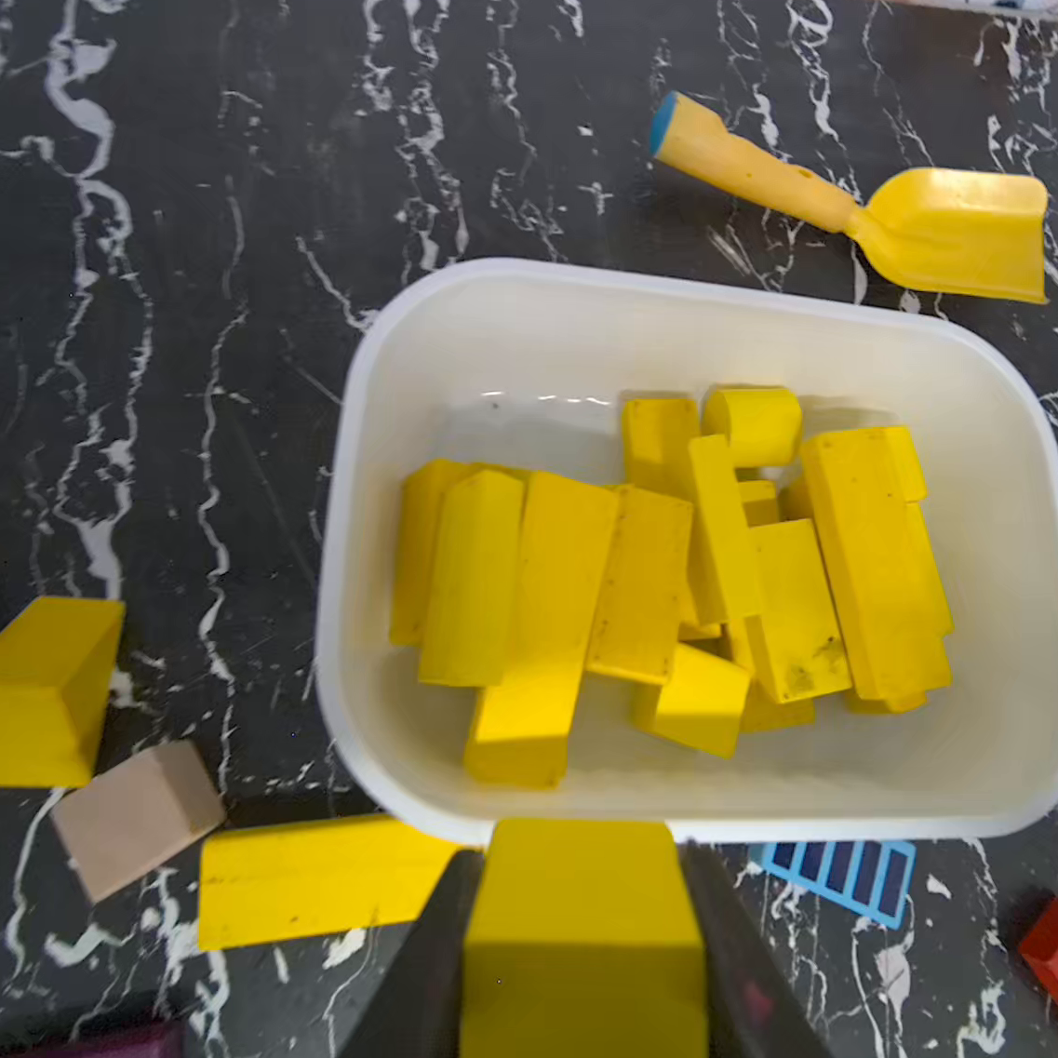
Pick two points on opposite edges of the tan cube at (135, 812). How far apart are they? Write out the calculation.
True span ≈ 3.0 cm
Opposite edges: (111, 770), (164, 861)
Span in pixels = √((164 - 111)² + (861 - 770)²) = 105 px
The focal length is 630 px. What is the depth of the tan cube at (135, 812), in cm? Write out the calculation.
Distance = focal length × true span / span in pixels = 630 × 3.0 / 105 = 18.0 cm
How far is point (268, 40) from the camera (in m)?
0.28
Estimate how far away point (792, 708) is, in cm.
23.3
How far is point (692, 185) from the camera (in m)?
0.30
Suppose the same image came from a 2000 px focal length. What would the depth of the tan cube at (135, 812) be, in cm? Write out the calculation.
Distance = focal length × true span / span in pixels = 2000 × 3.0 / 105 = 57.1 cm
